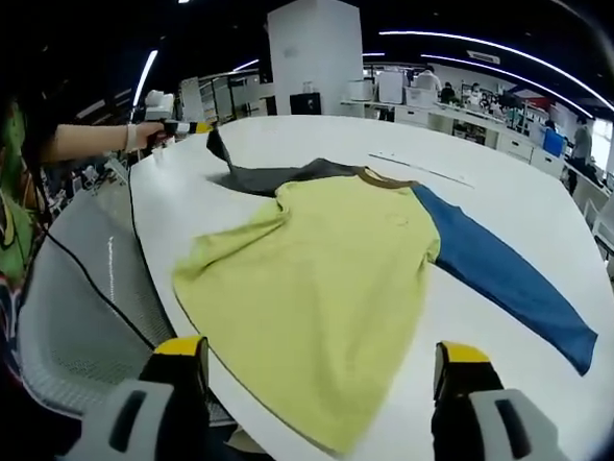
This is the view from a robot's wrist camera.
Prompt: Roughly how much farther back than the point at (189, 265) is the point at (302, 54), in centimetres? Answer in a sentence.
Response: The gap is 199.1 centimetres.

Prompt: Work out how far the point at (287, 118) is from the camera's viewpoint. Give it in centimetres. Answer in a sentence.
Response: That's 130.6 centimetres.

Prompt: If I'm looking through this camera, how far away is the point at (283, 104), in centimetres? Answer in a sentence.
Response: That's 289.2 centimetres.

